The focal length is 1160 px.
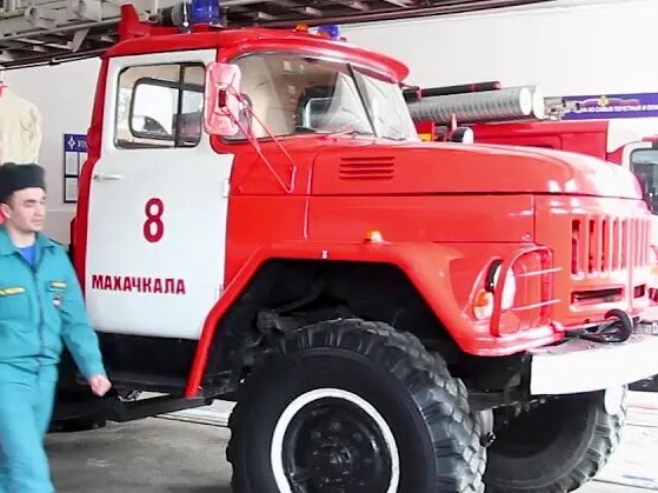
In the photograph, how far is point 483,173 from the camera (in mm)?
4549

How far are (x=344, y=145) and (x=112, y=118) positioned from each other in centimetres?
119

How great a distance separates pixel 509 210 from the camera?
176 inches

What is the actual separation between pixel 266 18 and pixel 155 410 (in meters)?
2.15

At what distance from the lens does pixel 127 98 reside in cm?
539

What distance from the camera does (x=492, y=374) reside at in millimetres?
4825

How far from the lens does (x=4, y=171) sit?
447 cm

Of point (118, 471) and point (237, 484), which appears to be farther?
point (118, 471)

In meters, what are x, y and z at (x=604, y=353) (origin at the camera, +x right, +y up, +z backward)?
(1.05, -0.41, -4.48)

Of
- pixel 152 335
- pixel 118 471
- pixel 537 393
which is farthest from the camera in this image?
pixel 118 471

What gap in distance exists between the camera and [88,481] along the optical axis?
6.33 meters

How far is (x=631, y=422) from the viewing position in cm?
843

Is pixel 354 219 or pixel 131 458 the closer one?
pixel 354 219

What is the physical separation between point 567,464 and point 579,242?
5.42 feet

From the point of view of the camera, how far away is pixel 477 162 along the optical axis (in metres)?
4.58

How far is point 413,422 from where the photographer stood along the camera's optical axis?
4.29 m

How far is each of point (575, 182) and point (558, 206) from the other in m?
0.15

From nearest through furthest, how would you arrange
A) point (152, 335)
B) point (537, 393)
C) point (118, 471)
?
point (537, 393)
point (152, 335)
point (118, 471)

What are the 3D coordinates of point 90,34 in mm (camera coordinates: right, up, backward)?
(-1387, 1230, -6657)

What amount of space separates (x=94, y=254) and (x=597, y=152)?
511cm

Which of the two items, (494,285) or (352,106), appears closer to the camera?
(494,285)

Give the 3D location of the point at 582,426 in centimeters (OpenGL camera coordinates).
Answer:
(128, -91, -589)

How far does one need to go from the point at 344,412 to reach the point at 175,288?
41.4 inches
